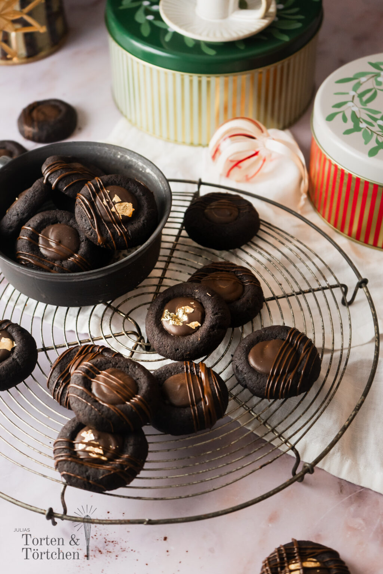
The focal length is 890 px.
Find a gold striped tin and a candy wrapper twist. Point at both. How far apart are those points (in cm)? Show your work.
Gold striped tin: pixel (210, 96), depth ≈ 73.4 cm
Candy wrapper twist: pixel (251, 152), depth ≈ 72.5 cm
Offset across the image ≈ 5.8 cm
Depth offset = 73.4 - 72.5 = 0.9 cm
Straight-line distance = sqrt(offset across the image^2 + depth offset^2) = sqrt(5.8^2 + 0.9^2) = 5.9 cm
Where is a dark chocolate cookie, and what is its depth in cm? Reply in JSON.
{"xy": [98, 457], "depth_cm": 52.1}
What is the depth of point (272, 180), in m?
0.728
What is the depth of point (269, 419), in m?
0.591
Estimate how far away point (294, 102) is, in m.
0.779
